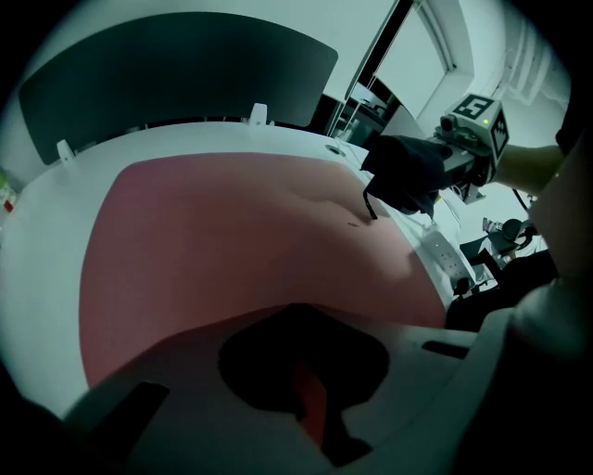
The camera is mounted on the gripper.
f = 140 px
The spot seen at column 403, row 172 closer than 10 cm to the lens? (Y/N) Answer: N
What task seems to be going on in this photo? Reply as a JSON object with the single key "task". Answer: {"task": "operating a hand-held gripper over a table"}
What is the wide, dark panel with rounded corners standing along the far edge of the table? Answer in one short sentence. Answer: It is a desk divider screen.
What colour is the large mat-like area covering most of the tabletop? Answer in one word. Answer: Pink
